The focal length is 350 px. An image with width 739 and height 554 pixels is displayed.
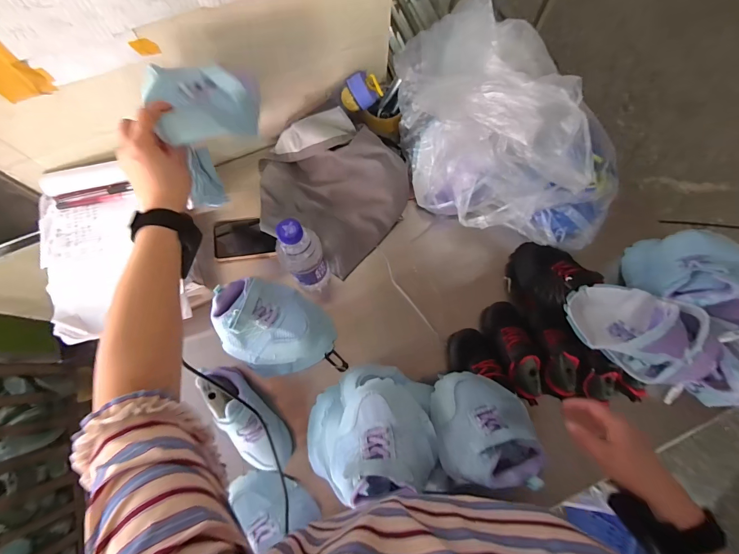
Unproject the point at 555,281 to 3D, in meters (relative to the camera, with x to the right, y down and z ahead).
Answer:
(0.309, 0.008, 0.579)

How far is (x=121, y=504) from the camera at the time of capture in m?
0.233

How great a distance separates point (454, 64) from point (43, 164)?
66.5 centimetres

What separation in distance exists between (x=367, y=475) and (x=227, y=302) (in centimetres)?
32.1

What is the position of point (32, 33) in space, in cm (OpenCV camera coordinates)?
(-37.9, -27.3, 39.3)

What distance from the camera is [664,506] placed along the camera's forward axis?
35.7 centimetres

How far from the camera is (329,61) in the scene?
23.04 inches

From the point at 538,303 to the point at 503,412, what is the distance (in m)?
0.213

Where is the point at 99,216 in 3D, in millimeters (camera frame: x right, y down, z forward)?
(-441, -98, 569)

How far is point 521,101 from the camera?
406 millimetres

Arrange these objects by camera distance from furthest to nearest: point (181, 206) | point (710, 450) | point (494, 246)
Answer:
point (710, 450)
point (494, 246)
point (181, 206)

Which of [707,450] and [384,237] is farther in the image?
[707,450]

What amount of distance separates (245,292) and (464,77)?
45.8cm

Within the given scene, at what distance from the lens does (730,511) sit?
3.948 feet

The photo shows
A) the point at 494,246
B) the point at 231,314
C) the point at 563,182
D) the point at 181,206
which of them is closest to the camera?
the point at 181,206

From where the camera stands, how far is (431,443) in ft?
1.472

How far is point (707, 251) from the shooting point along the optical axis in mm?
543

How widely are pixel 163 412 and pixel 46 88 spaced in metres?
0.470

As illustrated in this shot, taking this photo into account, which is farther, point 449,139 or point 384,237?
point 384,237

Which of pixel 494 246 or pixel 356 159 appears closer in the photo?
pixel 356 159

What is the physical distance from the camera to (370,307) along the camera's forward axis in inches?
26.70

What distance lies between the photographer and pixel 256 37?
509 millimetres

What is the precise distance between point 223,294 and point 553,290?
0.533 meters
